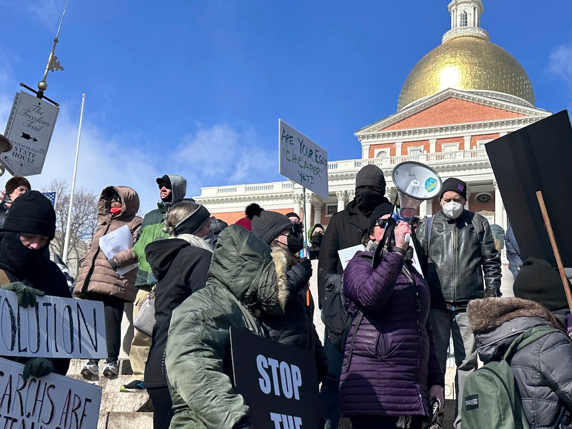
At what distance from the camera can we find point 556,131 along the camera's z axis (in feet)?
13.4

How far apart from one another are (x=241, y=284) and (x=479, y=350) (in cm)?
103

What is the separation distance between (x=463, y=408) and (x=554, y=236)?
1579 millimetres

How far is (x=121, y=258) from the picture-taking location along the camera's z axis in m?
6.62

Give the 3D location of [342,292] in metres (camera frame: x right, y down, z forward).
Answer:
(0.37, 0.50, 4.74)

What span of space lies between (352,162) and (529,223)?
49.1 metres

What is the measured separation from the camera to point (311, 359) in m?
3.26

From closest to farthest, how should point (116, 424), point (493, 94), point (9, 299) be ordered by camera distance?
1. point (9, 299)
2. point (116, 424)
3. point (493, 94)

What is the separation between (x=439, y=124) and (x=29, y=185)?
175 feet

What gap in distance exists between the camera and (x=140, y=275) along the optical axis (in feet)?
22.5

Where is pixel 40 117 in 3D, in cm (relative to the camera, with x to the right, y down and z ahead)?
(-316, -125, 1009)

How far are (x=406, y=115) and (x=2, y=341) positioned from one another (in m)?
58.3

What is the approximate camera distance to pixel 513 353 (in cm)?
291

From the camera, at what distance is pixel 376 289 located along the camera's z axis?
3879 mm

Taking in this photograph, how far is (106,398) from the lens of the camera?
21.4ft

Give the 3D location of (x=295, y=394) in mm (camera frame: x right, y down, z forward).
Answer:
(43, 755, 3102)

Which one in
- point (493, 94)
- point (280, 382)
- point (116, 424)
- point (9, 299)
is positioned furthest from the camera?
point (493, 94)

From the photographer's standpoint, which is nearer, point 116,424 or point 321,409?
point 321,409

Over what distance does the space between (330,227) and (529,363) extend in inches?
134

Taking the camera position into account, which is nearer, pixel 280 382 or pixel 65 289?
pixel 280 382

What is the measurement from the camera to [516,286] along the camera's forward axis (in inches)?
133

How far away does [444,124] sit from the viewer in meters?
57.6

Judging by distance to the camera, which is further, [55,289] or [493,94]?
[493,94]
